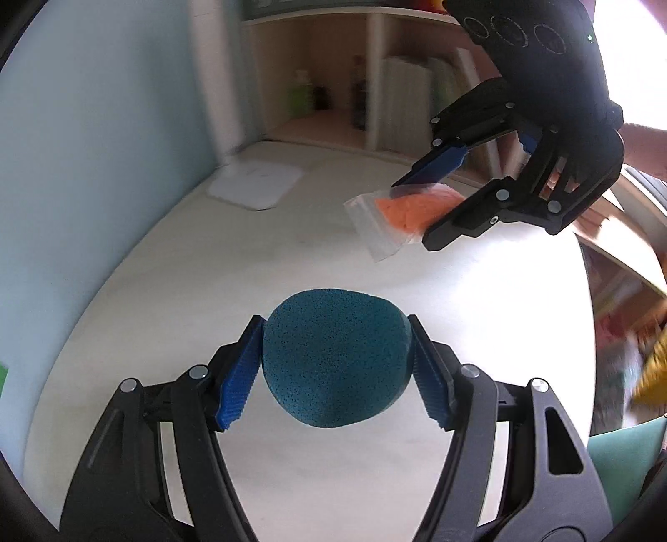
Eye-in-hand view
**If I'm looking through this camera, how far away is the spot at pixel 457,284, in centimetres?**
approx. 31.0 centimetres

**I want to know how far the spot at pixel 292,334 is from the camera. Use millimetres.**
approx. 96 millimetres

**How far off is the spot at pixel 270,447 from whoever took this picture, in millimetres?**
approx. 196 millimetres

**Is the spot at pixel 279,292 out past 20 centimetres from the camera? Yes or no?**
yes

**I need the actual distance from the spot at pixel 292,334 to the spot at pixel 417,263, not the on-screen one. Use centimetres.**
approx. 27.1 centimetres

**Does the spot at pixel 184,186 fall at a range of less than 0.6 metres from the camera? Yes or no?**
yes

